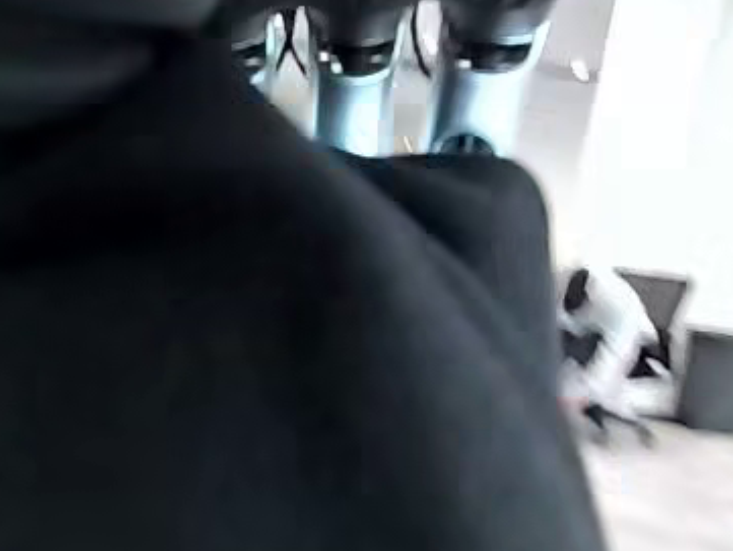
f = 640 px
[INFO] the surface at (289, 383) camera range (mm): 65
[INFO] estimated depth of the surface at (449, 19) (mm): 105
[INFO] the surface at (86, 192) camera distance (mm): 66
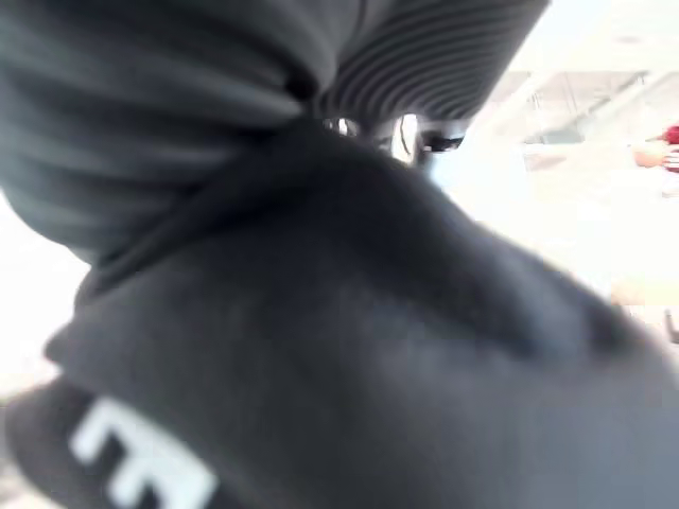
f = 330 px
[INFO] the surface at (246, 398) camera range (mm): 62
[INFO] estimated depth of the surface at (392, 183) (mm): 77
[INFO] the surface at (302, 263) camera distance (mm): 68
